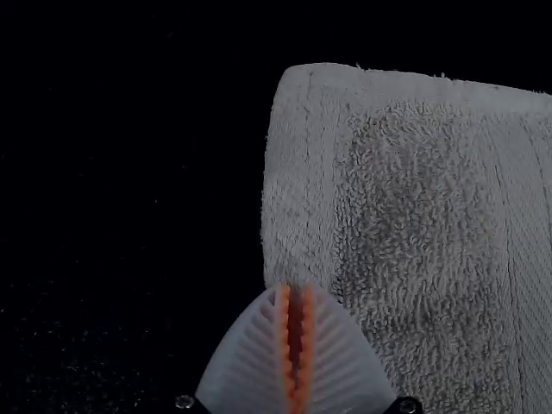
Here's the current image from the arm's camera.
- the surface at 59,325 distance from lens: 4.3 in.
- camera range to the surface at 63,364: 4.1 in.
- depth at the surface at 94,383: 4.1 in.
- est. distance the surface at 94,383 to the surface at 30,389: 0.8 in.
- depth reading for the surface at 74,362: 4.2 in.
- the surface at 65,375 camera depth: 4.1 in.
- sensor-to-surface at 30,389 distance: 4.0 in.
